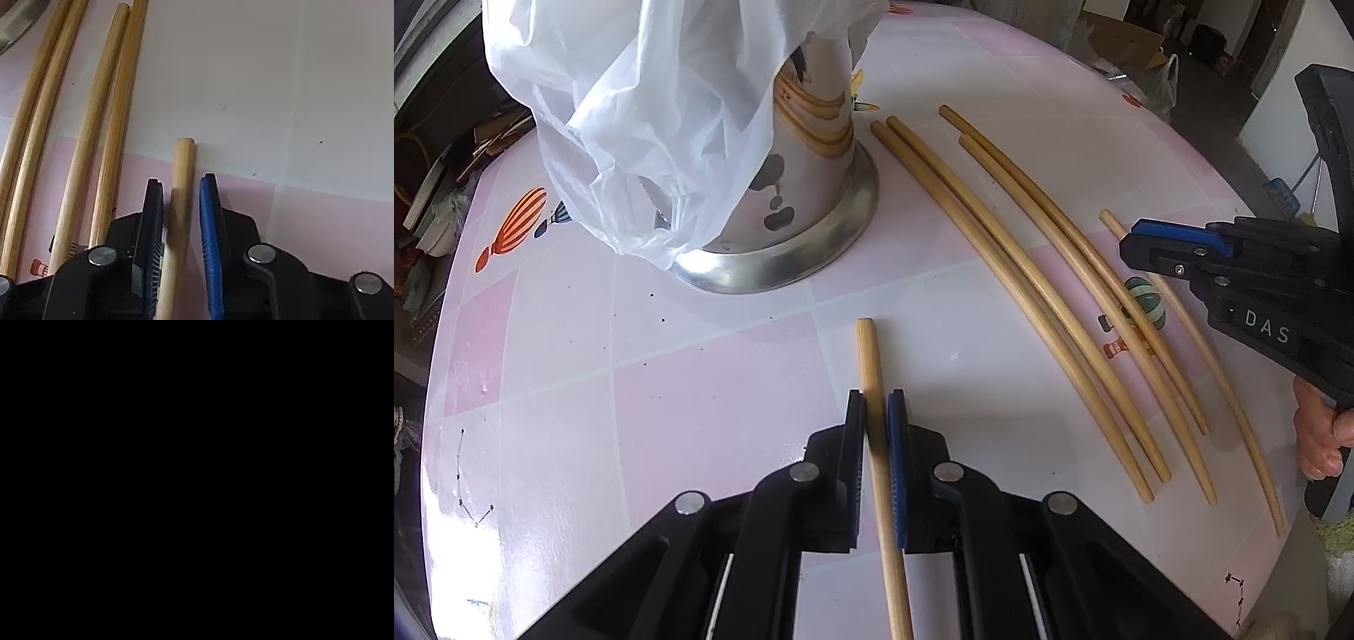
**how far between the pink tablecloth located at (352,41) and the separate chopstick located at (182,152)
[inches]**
4 inches

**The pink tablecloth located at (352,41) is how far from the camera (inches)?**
6 inches

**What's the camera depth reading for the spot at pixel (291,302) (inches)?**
3 inches

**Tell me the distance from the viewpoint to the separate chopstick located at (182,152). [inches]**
5 inches

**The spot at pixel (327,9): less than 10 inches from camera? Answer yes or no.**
yes

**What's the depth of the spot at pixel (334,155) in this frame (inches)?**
5 inches

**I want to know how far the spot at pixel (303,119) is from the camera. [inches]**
6 inches

